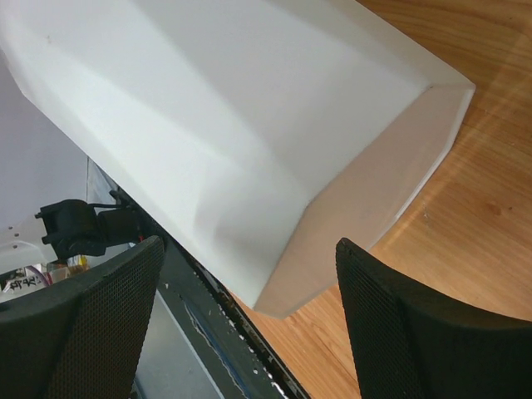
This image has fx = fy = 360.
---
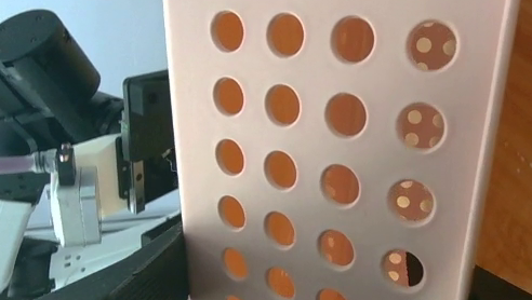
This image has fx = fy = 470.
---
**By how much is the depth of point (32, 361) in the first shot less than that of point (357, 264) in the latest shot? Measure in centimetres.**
2.4 cm.

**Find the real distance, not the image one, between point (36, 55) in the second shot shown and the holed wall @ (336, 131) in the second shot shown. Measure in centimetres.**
~32.5 cm.

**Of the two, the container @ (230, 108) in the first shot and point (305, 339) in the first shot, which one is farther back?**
Point (305, 339) in the first shot.

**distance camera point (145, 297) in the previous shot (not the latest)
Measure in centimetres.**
~12.6 cm.

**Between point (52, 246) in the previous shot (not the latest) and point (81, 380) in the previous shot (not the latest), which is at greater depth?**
Point (52, 246) in the previous shot (not the latest).

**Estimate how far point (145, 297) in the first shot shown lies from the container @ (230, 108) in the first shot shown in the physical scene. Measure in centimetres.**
~7.8 cm.

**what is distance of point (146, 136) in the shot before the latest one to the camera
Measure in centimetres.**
~16.6 cm.

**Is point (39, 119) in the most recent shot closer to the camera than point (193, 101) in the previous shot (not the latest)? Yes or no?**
No.

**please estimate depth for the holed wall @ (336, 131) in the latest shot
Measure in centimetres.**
~8.6 cm.

